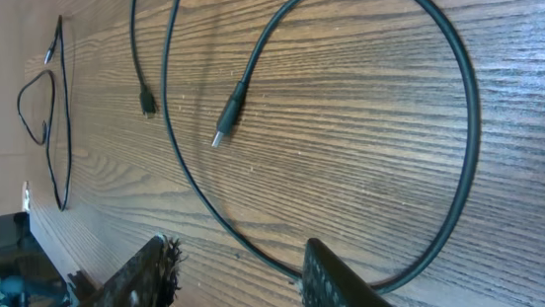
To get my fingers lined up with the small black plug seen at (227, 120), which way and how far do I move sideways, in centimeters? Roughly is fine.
Left by 1 centimeter
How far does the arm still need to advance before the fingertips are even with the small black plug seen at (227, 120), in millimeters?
Approximately 135 millimeters
